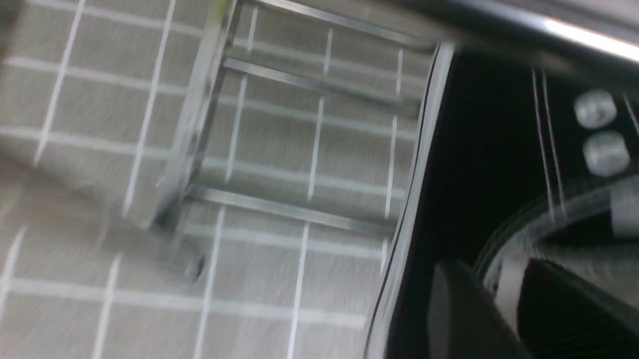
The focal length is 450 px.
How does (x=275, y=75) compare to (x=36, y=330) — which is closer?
(x=36, y=330)

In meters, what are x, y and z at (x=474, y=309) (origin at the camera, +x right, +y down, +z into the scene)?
(0.031, 0.026, 0.093)

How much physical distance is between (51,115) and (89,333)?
118 millimetres

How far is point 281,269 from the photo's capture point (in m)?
0.26

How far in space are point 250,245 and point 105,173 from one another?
0.288ft

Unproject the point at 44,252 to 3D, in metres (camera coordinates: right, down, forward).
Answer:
(-0.143, 0.035, 0.233)

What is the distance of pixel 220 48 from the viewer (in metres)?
0.28

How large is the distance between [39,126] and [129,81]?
0.173 feet

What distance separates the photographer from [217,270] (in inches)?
9.93

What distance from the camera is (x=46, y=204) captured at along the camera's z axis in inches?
9.34

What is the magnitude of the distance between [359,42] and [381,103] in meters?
0.04

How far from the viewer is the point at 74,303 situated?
23.2 cm

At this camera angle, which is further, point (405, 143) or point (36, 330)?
point (405, 143)

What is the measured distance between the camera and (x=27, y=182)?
9.34 inches

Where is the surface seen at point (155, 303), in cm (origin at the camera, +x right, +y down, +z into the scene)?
(-8.9, 6.3, 24.2)

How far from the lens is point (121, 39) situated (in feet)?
0.86

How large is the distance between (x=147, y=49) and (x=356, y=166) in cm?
14.2

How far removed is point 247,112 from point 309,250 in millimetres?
91

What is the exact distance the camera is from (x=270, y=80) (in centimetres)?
28.0

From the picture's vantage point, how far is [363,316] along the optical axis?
264mm
